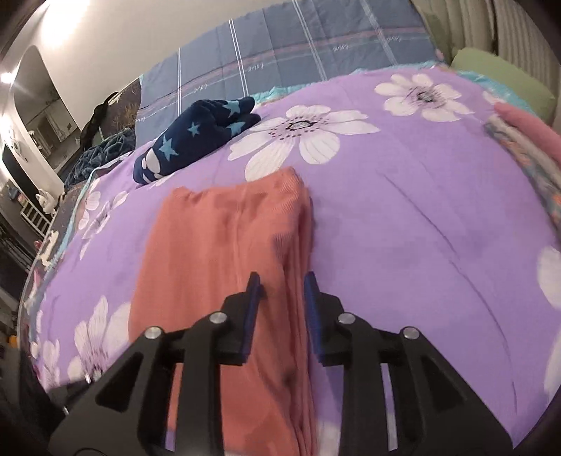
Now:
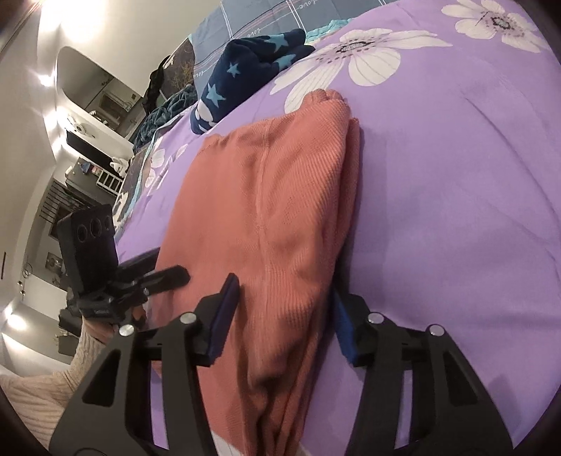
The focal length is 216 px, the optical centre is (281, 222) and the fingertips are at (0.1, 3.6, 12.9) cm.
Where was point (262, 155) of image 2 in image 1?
[236, 216]
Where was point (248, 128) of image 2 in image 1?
[222, 191]
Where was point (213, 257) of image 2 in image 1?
[189, 303]
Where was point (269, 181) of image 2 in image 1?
[242, 239]
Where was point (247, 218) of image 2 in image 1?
[223, 271]
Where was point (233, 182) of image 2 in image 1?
[208, 237]
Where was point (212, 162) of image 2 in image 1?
[183, 215]
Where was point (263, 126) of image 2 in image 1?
[237, 191]
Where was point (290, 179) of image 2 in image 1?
[261, 240]
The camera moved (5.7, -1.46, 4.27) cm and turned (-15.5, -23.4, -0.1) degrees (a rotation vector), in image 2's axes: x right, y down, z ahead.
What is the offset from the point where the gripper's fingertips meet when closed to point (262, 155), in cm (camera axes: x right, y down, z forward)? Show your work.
Same point in image 1: (236, 216)
Lens distortion: small
Without the rotation = (236, 216) rotated by (15.5, 23.4, 0.1) degrees = (326, 155)
Disparity in x = 326 − 262 = 64 px
Pixels from centre = 326 − 281 = 45 px
Depth = (focal length × move right − pixels from centre × move ahead) ÷ disparity = (216 × 5.7 − 45 × 4.27) ÷ 64 = (1231.2 − 192.15) ÷ 64 = 1039.05 ÷ 64 = 16.2 cm
Right of the camera ≈ -1.5 cm
Down from the camera ≈ -5.2 cm
From the fingertips = (right, down, depth) − fingertips = (-1.5, -5.2, 16.2) − (0.1, 3.6, 12.9) = (-1.6, -8.8, 3.3) cm
If I closed now, would that point be between the fingertips? no
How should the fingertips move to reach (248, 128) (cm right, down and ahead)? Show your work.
Same point in image 1: (222, 191)
Lens distortion: small
Without the rotation = (222, 191) rotated by (15.5, 23.4, 0.1) degrees = (311, 128)
Disparity in x = 311 − 248 = 63 px
Pixels from centre = 311 − 281 = 30 px
Depth = (focal length × move right − pixels from centre × move ahead) ÷ disparity = (216 × 5.7 − 30 × 4.27) ÷ 63 = (1231.2 − 128.1) ÷ 63 = 1103.1 ÷ 63 = 17.5 cm
Right of the camera ≈ -2.9 cm
Down from the camera ≈ -8.2 cm
From the fingertips = (right, down, depth) − fingertips = (-2.9, -8.2, 17.5) − (0.1, 3.6, 12.9) = (-3.0, -11.8, 4.6) cm
If I closed now, would that point be between the fingertips? no
